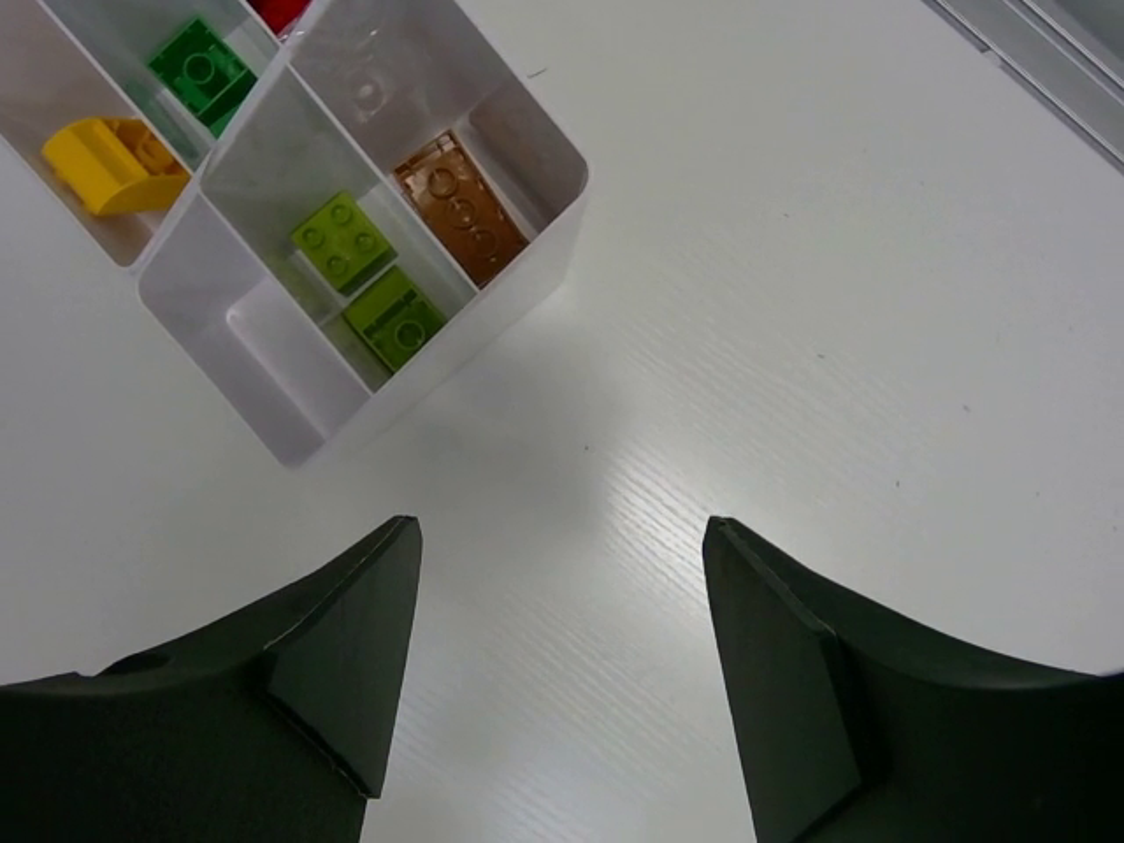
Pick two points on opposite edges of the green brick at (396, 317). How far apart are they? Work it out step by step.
True span ≈ 3.2 cm
Edges: (368, 343), (422, 295)
Span in pixels = √((422 - 368)² + (343 - 295)²) = 72 px
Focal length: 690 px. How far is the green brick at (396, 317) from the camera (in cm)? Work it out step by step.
Depth = focal length · true span / span in pixels = 690 · 3.2 / 72 = 30.7 cm
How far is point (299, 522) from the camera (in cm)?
32.5
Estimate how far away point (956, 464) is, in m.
0.34
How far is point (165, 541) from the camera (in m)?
0.32
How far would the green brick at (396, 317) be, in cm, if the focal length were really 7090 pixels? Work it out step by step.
Depth = focal length · true span / span in pixels = 7090 · 3.2 / 72 = 315.1 cm
